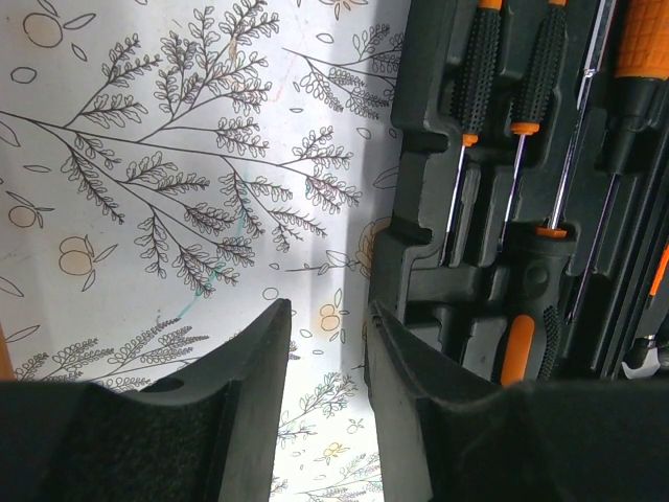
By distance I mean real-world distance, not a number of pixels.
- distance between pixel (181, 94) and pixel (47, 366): 11 cm.
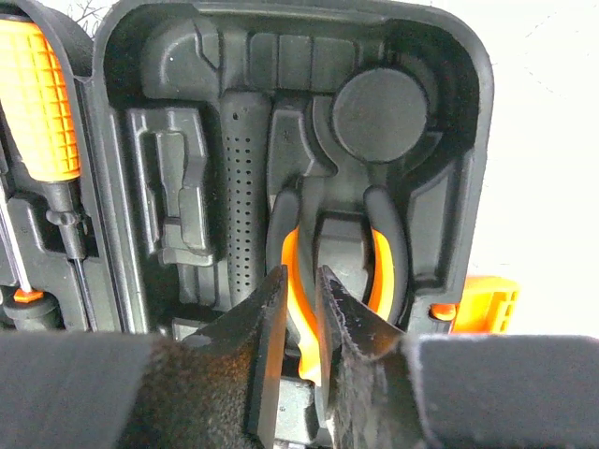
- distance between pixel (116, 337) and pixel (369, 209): 13 cm.
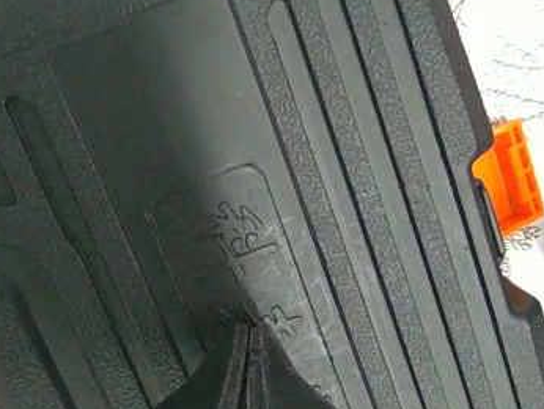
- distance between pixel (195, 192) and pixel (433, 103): 6 cm.
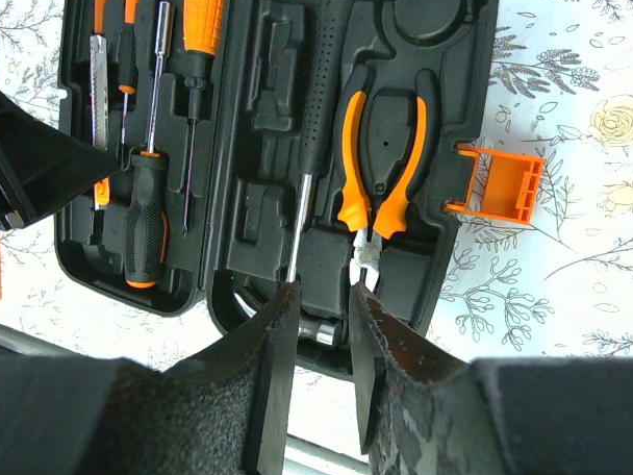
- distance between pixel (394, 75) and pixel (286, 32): 7 cm.
